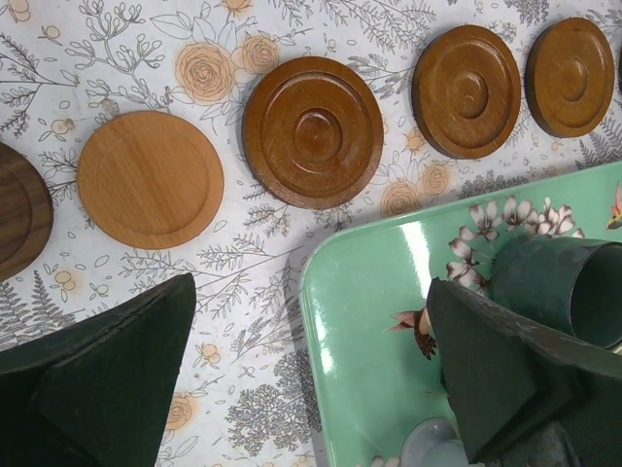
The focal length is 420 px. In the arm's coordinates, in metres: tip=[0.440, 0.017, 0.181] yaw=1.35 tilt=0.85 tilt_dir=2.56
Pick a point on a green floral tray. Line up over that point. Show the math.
Green floral tray: at (372, 268)
Going straight down, the gripper lands at: (229, 244)
Error right in the image ≈ 0.116 m
Error up in the image ≈ -0.024 m
Image right, in the arm's axes = (cos(yaw), sin(yaw)) = (cos(1.35), sin(1.35)) = (0.219, 0.976)
Image up, in the arm's axes = (-sin(yaw), cos(yaw)) = (-0.976, 0.219)
Move = error right * image right + error up * image up = 0.116 * (0.219, 0.976) + (-0.024) * (-0.976, 0.219) = (0.049, 0.108) m
Target = tip + move = (0.440, 0.017) + (0.049, 0.108) = (0.489, 0.125) m
Length of the move = sqrt(0.049^2 + 0.108^2) = 0.119 m
Already lined up (within 0.02 m)? 0.119 >= 0.02, so no
